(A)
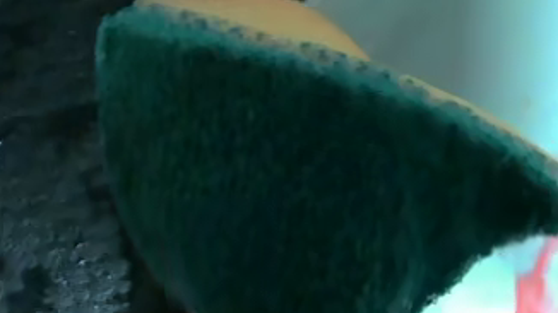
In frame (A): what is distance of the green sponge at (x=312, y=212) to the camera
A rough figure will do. 6 cm or so.
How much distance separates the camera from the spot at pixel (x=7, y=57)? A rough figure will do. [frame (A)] 11 cm, roughly.
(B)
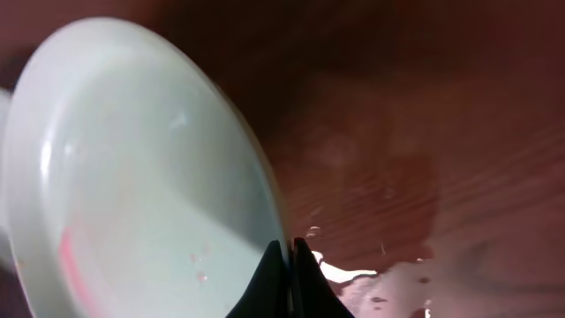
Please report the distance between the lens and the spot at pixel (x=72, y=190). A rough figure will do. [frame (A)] Estimated at 12 cm.
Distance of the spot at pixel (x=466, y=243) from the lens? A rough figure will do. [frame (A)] Somewhere near 6 cm.
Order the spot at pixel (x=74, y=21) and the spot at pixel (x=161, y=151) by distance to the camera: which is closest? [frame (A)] The nearer one is the spot at pixel (x=161, y=151).
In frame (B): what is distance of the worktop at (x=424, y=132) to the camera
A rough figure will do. About 20 cm from the camera.
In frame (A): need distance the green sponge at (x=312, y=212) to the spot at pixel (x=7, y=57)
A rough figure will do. It's about 8 cm.
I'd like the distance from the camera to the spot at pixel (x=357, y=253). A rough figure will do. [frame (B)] Roughly 23 cm from the viewpoint.
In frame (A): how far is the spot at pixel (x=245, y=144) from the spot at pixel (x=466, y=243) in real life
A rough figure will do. About 3 cm, straight-line.
